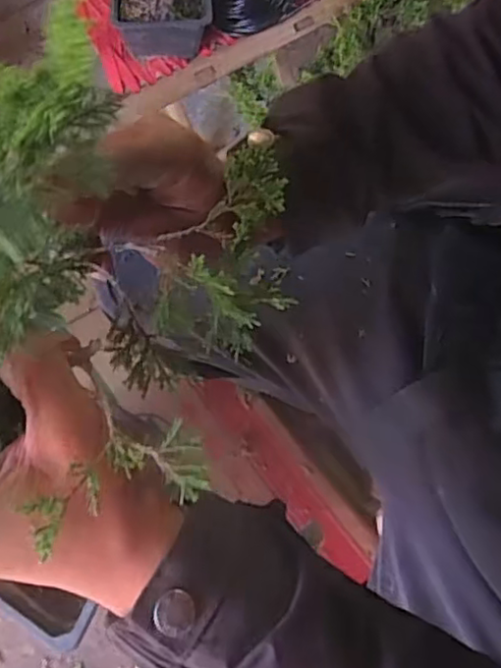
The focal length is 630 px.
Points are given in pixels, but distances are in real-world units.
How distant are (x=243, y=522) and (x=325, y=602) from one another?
4.6 cm

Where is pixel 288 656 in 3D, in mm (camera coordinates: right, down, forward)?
(12, 114, 259)

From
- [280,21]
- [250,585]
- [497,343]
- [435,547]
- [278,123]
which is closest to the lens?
[250,585]

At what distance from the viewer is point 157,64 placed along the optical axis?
2.329 ft

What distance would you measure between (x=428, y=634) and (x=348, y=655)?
0.06 m

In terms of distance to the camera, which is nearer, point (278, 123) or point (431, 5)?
point (278, 123)

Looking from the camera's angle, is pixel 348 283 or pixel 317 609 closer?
pixel 317 609

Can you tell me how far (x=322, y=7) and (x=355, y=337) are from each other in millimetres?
438

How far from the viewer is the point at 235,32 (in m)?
0.71

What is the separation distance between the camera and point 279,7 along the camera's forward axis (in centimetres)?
70.3

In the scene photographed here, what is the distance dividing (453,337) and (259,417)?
14.26 inches

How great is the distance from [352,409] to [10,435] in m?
0.33

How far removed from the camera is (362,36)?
756mm

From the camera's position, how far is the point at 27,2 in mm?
951

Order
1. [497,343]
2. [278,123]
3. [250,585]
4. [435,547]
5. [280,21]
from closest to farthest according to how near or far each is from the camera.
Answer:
[250,585] → [278,123] → [497,343] → [435,547] → [280,21]

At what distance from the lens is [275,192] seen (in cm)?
27.8

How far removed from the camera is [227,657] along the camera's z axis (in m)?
0.26

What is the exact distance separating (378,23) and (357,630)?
69.4 cm

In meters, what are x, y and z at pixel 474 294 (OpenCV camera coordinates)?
(0.162, -0.032, 0.479)

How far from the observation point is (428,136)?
13.65 inches

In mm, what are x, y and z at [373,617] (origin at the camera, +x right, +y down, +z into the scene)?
(50, 115, 300)

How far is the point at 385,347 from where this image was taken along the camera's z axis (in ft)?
1.74

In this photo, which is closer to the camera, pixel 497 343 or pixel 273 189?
pixel 273 189
